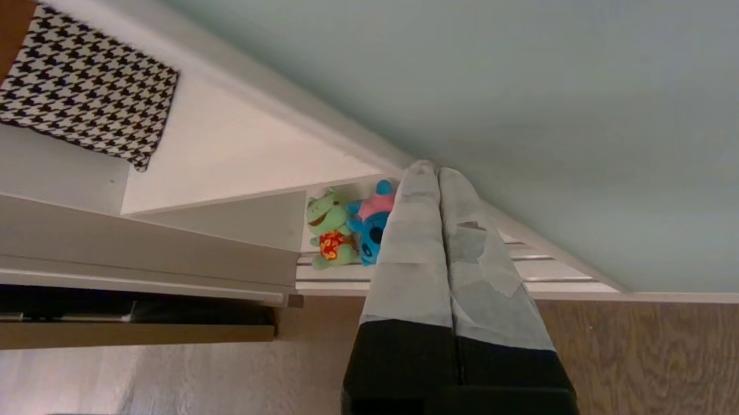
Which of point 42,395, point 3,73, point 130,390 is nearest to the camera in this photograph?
point 3,73

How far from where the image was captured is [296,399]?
115.0 centimetres

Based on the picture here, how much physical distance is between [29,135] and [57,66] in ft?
0.482

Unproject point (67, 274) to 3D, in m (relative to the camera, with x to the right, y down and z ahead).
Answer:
(-0.511, 0.114, 0.757)

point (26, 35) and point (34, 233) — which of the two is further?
point (34, 233)

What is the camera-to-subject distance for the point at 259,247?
1067 millimetres

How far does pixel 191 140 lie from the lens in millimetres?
719

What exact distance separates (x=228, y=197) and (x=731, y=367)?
86.4cm

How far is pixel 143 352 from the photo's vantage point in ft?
5.287

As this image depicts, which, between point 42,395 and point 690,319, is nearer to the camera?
point 690,319

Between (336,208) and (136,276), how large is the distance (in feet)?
1.394

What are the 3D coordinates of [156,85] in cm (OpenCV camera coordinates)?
(-35.6, -20.5, 73.9)

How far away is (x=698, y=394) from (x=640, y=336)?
0.123 metres

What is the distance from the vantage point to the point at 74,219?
76.1 cm

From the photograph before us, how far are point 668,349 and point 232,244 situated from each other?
0.903m

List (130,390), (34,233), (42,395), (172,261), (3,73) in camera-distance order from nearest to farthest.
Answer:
1. (3,73)
2. (34,233)
3. (172,261)
4. (130,390)
5. (42,395)

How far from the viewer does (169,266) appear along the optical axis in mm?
888

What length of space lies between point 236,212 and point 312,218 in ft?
0.573

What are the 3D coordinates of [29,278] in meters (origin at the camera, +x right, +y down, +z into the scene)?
(-0.548, 0.115, 0.723)

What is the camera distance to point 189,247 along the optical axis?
0.918 meters

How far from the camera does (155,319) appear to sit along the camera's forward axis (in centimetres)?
103.7

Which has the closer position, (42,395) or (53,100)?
(53,100)

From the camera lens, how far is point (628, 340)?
75.6 centimetres
